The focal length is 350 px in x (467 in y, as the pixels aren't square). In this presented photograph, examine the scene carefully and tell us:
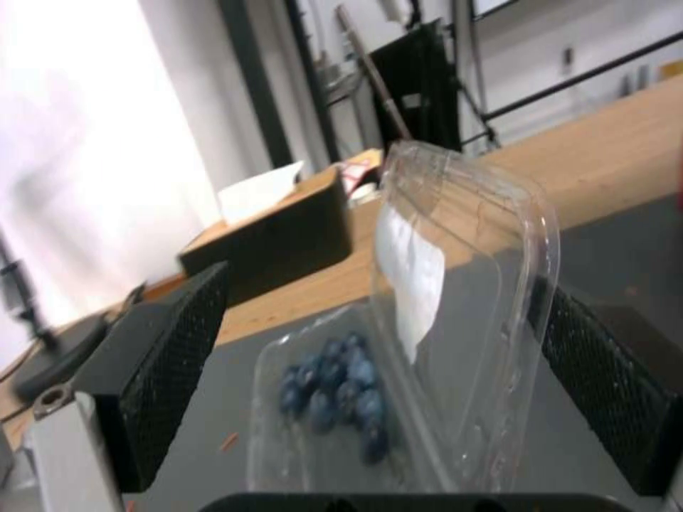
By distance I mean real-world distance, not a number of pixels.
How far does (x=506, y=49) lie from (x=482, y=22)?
214 mm

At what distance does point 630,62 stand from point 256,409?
2908mm

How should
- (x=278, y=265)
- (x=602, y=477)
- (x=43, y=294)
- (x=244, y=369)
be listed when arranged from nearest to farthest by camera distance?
(x=602, y=477) → (x=244, y=369) → (x=278, y=265) → (x=43, y=294)

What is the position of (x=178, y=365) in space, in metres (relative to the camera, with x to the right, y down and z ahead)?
(-0.040, 0.019, 0.085)

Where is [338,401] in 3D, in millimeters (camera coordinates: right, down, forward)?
(-3, 82, 268)

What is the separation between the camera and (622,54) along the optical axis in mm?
2202

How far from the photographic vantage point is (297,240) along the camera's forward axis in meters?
0.44

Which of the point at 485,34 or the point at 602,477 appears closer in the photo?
the point at 602,477

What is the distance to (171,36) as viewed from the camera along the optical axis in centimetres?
55.5

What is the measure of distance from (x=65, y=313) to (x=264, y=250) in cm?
55.5

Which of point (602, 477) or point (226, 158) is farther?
point (226, 158)

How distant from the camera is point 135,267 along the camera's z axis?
25.97 inches

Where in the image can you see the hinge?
(404,387)

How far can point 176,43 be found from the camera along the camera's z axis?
56.4 centimetres

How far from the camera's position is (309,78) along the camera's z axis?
112.3 cm

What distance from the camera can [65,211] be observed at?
2.076ft

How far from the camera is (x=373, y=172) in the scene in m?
1.09

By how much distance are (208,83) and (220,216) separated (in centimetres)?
18.9
